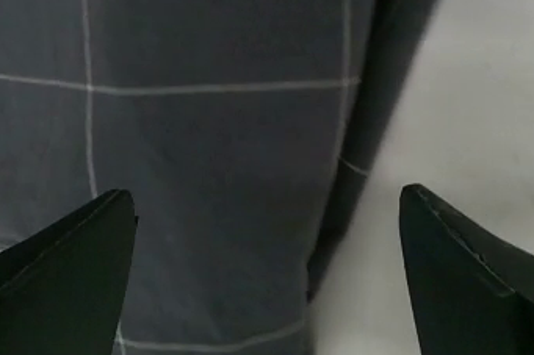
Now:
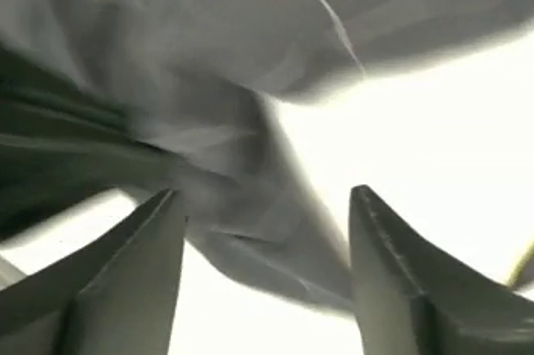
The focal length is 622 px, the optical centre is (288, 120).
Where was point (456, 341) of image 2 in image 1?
on the gripper
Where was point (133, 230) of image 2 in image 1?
on the gripper
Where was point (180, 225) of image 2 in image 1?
on the gripper
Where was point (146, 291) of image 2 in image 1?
on the gripper
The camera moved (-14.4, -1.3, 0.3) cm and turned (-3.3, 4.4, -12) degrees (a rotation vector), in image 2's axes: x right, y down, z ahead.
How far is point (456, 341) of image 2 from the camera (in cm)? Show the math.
In image 1: it moves with the camera, so can't triangulate
Estimated depth ≈ 5.8 cm
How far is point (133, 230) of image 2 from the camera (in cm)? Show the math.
In image 1: it moves with the camera, so can't triangulate
Estimated depth ≈ 11.3 cm
